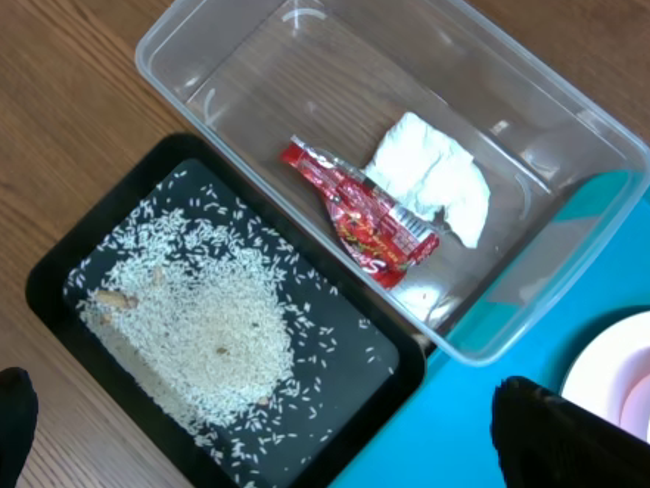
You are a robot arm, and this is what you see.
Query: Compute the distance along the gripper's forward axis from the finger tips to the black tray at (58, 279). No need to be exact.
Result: 28 centimetres
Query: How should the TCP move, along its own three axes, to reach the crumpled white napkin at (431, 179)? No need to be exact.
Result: right 13 centimetres / down 6 centimetres / forward 28 centimetres
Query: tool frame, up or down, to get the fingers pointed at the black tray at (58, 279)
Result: down
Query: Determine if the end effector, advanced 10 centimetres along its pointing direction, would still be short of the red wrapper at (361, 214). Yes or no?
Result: yes
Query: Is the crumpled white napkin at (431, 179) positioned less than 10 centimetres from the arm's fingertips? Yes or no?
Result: no
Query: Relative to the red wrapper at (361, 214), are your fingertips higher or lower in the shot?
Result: lower
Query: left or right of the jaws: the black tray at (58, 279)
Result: left
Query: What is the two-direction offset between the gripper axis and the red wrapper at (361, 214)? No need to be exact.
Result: right 7 centimetres / down 8 centimetres
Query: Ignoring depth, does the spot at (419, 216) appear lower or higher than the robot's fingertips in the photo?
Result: higher
